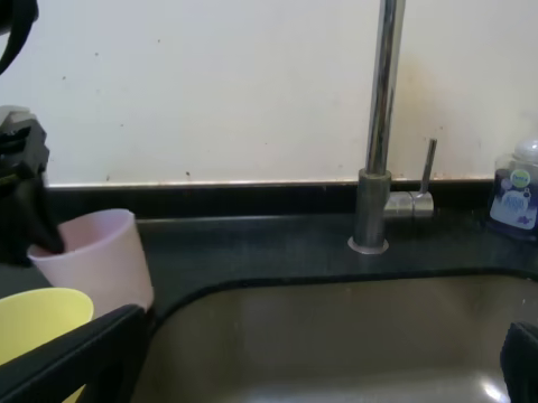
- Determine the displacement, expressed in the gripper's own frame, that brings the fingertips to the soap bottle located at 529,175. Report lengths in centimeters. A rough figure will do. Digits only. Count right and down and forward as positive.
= 25, 10, 35
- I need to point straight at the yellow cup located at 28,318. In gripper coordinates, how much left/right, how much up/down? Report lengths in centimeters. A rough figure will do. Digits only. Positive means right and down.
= -19, 10
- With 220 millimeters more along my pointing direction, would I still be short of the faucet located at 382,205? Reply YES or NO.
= YES
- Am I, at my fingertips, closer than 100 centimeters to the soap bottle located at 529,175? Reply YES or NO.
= YES
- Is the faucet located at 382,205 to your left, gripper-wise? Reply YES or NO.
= NO
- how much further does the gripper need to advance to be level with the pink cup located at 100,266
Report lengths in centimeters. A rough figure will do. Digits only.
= 15
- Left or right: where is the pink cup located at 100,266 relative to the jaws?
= left
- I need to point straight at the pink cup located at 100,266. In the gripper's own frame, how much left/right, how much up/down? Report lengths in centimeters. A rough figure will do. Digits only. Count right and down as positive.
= -17, 9
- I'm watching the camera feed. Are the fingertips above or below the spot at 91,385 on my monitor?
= above
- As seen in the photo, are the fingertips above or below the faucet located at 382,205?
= below
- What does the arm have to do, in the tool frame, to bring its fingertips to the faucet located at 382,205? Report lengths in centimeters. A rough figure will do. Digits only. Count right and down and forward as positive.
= 6, 12, 29
